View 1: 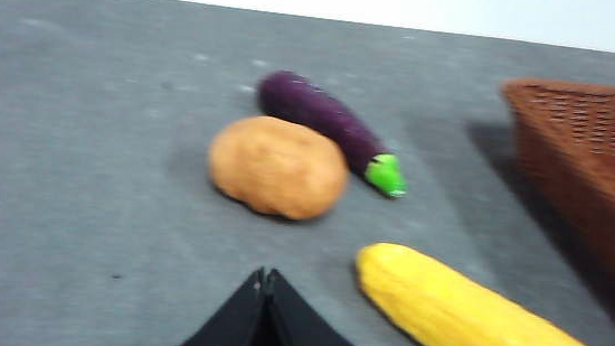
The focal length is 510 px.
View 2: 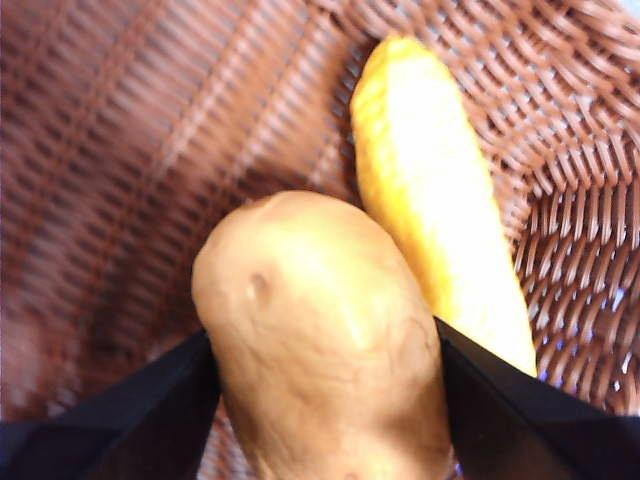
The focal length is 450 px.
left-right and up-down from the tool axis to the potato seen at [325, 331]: 0 in to the left and 1 in up.
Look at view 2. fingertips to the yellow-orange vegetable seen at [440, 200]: 2 in.
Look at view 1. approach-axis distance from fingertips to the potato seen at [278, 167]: 7 in.
